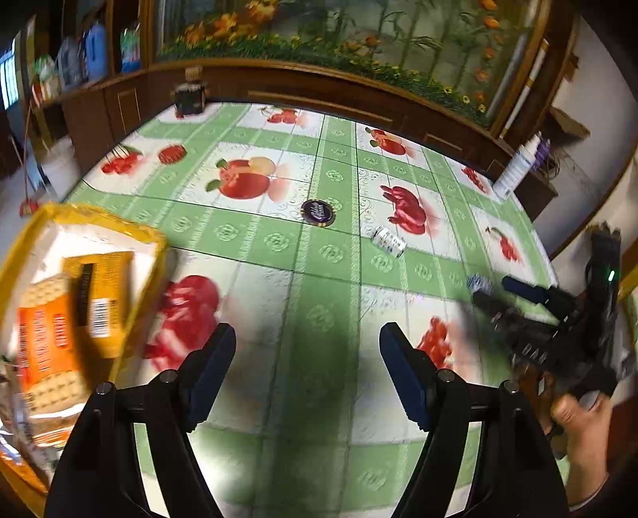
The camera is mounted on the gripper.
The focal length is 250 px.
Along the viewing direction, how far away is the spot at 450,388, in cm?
6.3 centimetres
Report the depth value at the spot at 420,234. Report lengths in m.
0.269 metres
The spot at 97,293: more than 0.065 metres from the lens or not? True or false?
true
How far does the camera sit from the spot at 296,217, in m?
0.246 metres
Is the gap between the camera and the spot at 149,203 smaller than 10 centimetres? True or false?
false
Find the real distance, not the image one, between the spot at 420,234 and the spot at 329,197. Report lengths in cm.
11.6 centimetres
